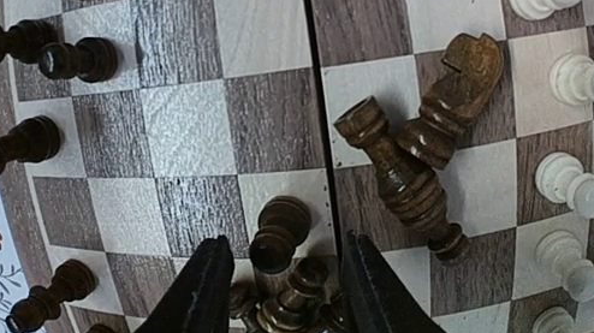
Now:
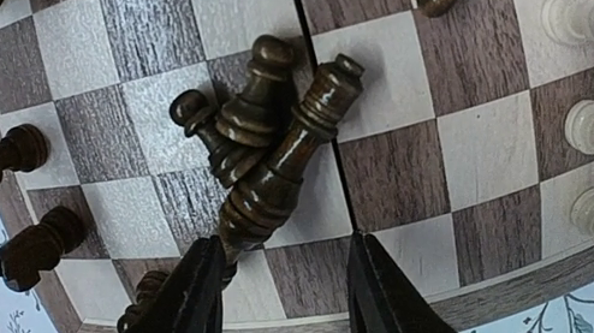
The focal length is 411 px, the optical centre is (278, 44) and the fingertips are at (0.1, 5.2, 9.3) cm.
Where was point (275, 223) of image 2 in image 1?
out of view
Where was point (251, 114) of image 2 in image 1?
[287, 318]
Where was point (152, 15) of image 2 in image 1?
[206, 214]
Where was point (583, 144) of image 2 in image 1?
out of view
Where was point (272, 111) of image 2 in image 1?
[303, 314]
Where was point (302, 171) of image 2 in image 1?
out of view
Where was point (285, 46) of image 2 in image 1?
[322, 270]
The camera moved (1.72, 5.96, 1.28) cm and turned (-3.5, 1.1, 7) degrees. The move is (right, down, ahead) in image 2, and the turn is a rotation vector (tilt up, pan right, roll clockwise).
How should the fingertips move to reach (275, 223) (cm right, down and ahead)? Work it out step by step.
Same point in image 1: out of view, so can't triangulate
Depth by eye ≈ 10.2 cm
Right of the camera ≈ -0.1 cm
Down from the camera ≈ 4.8 cm
Offset = (right, down, depth) - fingertips = (-0.1, 4.8, 10.2) - (0.1, 5.2, 9.3) = (-0.2, -0.4, 0.9) cm
Between the fingers? maybe
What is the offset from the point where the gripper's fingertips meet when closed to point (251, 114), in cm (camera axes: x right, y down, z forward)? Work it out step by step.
Same point in image 1: (287, 318)
Lens distortion: too large to triangulate
Depth by eye ≈ 9.9 cm
Right of the camera = (x - centre x) · depth / focal length = (251 - 278) · 9.9 / 411 = -0.7 cm
Down from the camera = (y - centre y) · depth / focal length = (114 - 44) · 9.9 / 411 = 1.7 cm
Offset = (right, down, depth) - fingertips = (-0.7, 1.7, 9.9) - (0.1, 5.2, 9.3) = (-0.8, -3.5, 0.6) cm
Between the fingers? no
